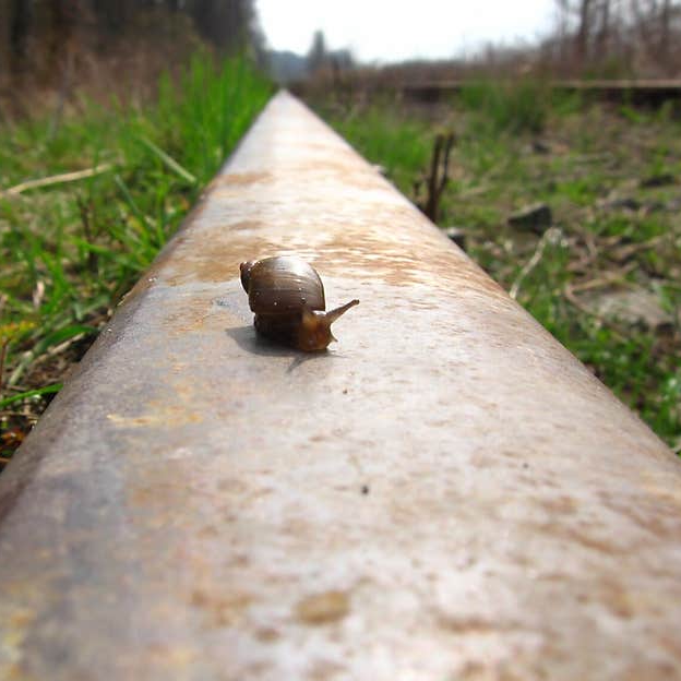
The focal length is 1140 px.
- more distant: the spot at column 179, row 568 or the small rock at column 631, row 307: the small rock at column 631, row 307
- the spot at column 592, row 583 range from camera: 37.9 centimeters
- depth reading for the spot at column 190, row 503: 39.4 centimeters
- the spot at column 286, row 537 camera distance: 38.7 centimeters
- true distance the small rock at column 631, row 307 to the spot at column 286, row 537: 61.1 centimeters
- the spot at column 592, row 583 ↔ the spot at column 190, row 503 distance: 13.7 centimeters
